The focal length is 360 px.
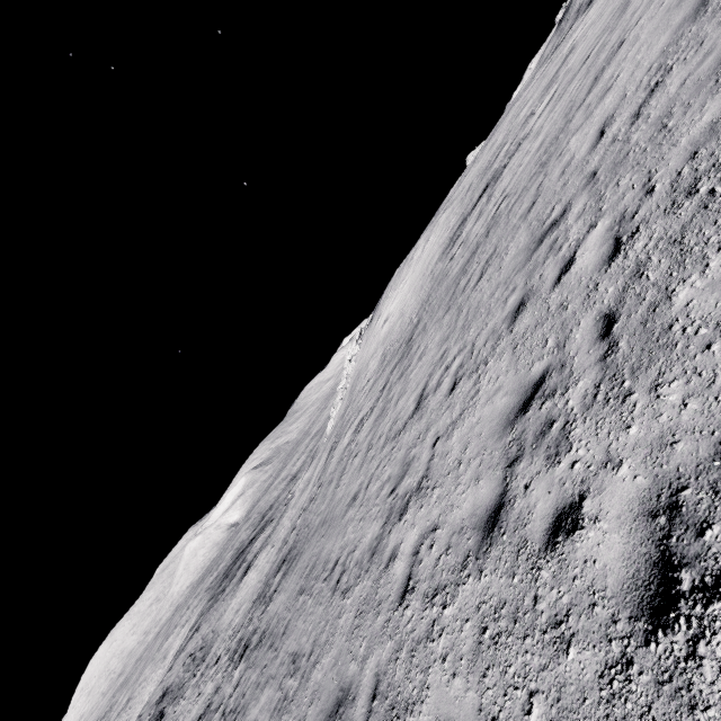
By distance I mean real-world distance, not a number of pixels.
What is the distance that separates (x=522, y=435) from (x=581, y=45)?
1953cm

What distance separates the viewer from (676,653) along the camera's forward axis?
2.22 metres

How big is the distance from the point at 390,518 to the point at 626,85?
408 inches

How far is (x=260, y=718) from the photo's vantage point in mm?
9586

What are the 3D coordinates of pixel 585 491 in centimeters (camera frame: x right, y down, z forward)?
(214, 125, 343)

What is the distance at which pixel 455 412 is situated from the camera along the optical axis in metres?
7.31

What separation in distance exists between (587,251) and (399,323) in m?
15.4

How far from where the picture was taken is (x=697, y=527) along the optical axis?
7.98ft

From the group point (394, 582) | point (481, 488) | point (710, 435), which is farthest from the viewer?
point (394, 582)

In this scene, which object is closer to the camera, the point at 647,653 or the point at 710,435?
the point at 647,653

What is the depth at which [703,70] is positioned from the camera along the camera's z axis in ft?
16.5

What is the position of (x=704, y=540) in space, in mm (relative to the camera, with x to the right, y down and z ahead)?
(2256, 1178, 2363)

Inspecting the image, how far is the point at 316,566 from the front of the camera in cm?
1209

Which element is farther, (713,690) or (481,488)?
(481,488)

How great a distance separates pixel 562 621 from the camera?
3.01 m

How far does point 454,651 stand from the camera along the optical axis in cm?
403

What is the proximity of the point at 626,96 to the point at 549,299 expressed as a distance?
490cm

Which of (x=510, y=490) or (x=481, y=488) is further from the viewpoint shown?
(x=481, y=488)

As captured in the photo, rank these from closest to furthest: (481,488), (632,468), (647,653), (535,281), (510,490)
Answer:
(647,653) < (632,468) < (510,490) < (481,488) < (535,281)

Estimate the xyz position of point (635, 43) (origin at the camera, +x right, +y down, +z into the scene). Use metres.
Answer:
(6.28, -7.23, 8.22)

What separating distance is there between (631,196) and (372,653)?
7924mm

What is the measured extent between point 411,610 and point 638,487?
3.80 metres

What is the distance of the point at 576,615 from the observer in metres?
2.93
